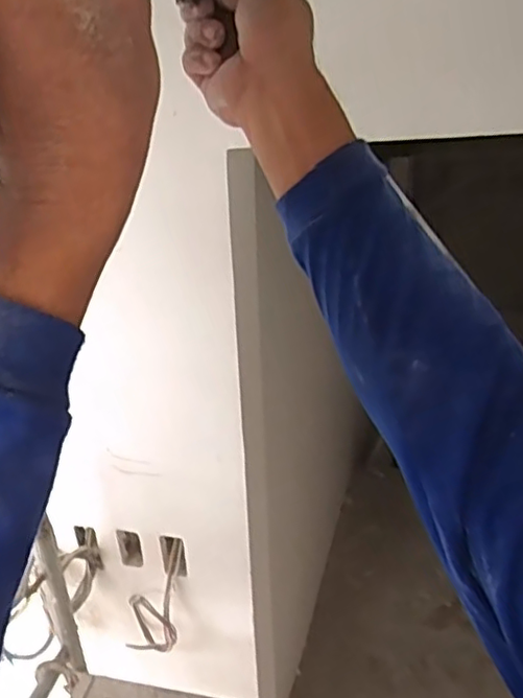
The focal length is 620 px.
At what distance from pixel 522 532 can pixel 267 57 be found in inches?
12.74

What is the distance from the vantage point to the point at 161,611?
50.39 inches

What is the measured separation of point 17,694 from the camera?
3.805ft

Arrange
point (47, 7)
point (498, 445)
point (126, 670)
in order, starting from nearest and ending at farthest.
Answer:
point (47, 7)
point (498, 445)
point (126, 670)

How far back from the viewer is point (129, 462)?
47.87 inches

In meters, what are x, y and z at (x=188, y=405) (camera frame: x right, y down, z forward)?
(-0.136, 0.108, 1.123)

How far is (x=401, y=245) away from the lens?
1.264 feet

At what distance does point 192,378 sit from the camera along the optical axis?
110.5cm

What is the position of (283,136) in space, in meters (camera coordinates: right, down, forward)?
(0.013, -0.137, 0.422)

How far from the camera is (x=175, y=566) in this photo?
128.1 centimetres

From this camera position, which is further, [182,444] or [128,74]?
[182,444]

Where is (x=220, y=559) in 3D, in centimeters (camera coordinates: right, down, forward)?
(-8.5, 43.6, 123.6)

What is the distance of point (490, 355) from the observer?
0.362 m

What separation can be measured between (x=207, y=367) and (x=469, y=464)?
2.556 ft

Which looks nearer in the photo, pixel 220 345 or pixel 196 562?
pixel 220 345

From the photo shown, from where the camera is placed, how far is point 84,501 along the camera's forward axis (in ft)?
4.281

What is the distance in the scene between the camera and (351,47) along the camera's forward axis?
4.728 ft

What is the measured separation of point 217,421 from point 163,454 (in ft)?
0.489

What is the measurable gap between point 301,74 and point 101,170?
23.5 cm

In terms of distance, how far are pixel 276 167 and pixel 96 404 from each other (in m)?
0.862

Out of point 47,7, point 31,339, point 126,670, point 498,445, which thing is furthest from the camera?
point 126,670

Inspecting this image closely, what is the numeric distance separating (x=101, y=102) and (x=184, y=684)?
4.630ft

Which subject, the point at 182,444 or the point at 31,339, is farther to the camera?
the point at 182,444
